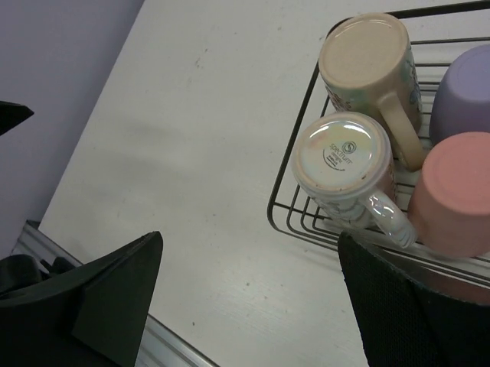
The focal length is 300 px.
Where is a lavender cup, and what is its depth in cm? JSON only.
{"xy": [462, 102], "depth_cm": 23.5}
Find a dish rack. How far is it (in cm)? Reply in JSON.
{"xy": [295, 215], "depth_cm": 41.3}
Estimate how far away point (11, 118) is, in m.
0.317
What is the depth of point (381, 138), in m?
0.246
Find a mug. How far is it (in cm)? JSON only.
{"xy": [366, 65], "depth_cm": 24.6}
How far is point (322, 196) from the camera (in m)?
0.259
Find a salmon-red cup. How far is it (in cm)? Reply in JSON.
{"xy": [449, 202], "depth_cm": 19.9}
